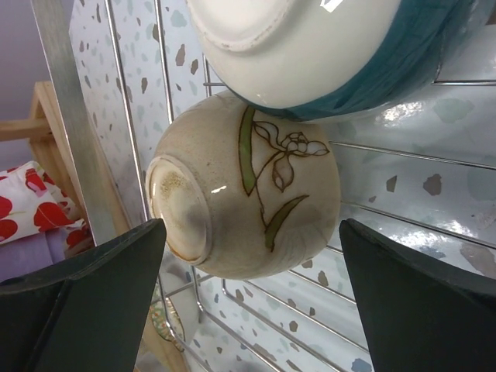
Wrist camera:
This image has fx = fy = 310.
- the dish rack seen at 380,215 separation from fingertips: 79 mm.
